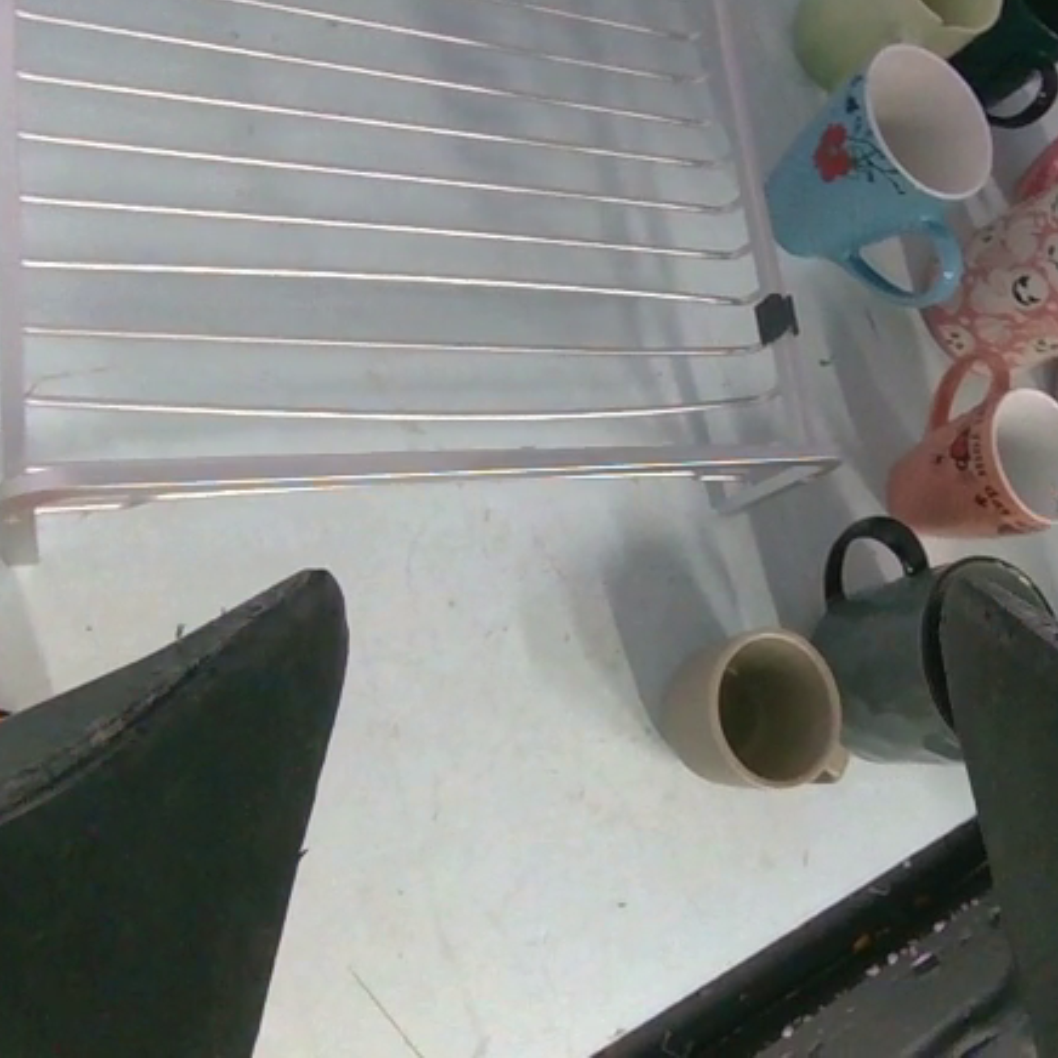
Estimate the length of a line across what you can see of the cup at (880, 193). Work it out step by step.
Actual size ≈ 11.1 cm
Edges: (845, 267), (943, 62)
Size in pixels = √((943 − 845)² + (267 − 62)²) = 227 px
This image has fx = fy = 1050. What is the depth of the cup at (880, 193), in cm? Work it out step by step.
Distance from the camera = focal length × actual size ÷ size in pixels = 1050 × 11.1 ÷ 227 = 51.3 cm
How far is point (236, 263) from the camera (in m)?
0.422
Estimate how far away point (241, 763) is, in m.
0.113
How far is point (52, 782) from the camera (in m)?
0.078
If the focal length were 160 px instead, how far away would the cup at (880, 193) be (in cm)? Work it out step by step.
Distance from the camera = focal length × actual size ÷ size in pixels = 160 × 11.1 ÷ 227 = 7.8 cm
